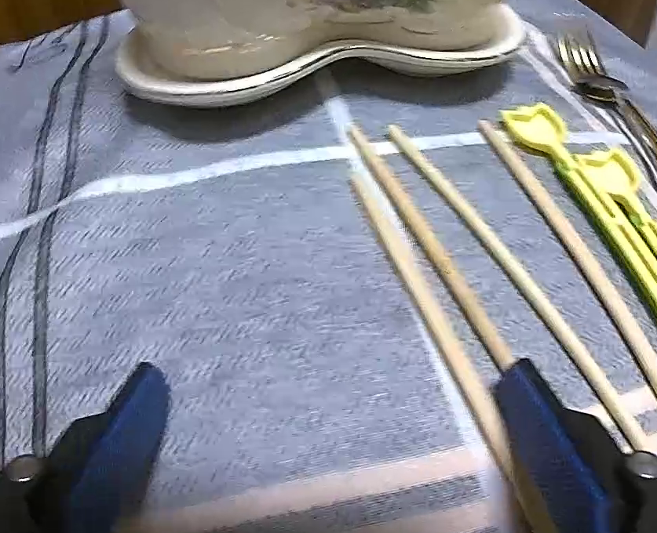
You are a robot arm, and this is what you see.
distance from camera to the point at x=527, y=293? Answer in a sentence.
The distance from the camera to the point at x=527, y=293 comes out to 5.4 inches.
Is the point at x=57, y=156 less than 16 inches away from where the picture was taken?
yes
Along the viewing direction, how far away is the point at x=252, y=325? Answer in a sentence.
The scene depth at the point at x=252, y=325 is 5.3 inches.
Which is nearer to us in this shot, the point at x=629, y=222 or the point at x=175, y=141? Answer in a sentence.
Comparing how far the point at x=629, y=222 and the point at x=175, y=141 are from the camera, the nearer is the point at x=629, y=222.
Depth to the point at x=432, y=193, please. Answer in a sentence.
The range from the camera to the point at x=432, y=193 is 6.4 inches.
